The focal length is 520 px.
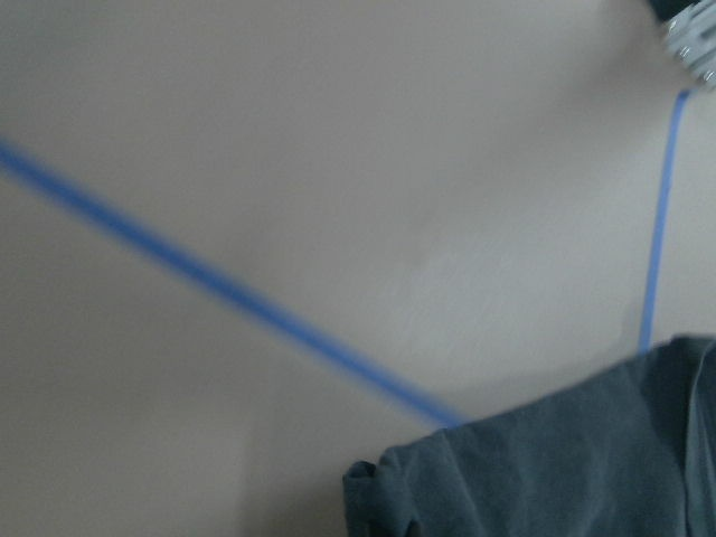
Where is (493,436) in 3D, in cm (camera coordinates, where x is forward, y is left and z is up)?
(26.7, -6.9, -8.5)

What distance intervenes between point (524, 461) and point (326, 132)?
201 millimetres

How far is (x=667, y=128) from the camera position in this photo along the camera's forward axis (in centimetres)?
42.2

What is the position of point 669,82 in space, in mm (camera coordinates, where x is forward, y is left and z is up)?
(441, -265, 161)

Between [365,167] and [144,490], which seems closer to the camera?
[144,490]

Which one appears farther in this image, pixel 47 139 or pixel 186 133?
pixel 186 133

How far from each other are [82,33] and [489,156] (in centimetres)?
22.8

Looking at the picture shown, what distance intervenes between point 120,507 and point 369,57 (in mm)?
261

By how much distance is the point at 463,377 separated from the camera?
270 millimetres

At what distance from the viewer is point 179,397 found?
0.209 meters

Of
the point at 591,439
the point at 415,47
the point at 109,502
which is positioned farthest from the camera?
the point at 415,47

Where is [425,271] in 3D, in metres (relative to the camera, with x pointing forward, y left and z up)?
(0.279, -0.036, 0.000)

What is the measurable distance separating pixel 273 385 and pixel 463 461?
0.103 m

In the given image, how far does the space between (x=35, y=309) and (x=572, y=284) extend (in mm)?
284

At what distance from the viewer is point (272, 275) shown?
24.2 centimetres

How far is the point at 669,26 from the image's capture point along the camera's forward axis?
0.444 metres

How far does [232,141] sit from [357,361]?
12.3 cm

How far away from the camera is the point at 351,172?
10.94 inches

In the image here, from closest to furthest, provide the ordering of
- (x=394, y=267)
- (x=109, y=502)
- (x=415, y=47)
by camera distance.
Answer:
(x=109, y=502) < (x=394, y=267) < (x=415, y=47)

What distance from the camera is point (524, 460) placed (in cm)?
26.9

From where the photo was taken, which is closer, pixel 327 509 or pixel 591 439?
pixel 327 509

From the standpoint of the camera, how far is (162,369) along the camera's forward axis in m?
0.210

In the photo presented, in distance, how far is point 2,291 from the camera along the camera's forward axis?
196 millimetres
